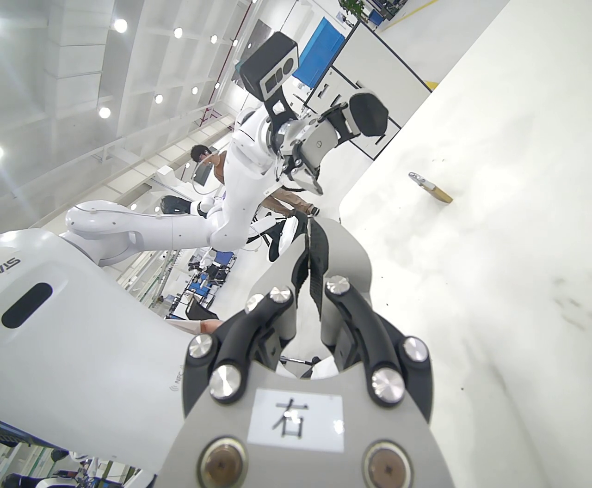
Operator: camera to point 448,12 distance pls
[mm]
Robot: 2533 mm
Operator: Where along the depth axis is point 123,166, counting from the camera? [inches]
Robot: 174.2 in
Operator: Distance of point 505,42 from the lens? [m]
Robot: 0.334 m
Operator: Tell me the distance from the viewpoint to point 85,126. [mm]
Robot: 3158 mm
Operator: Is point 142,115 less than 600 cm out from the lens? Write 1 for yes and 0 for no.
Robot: 1
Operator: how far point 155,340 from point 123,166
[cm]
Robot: 560.1 cm
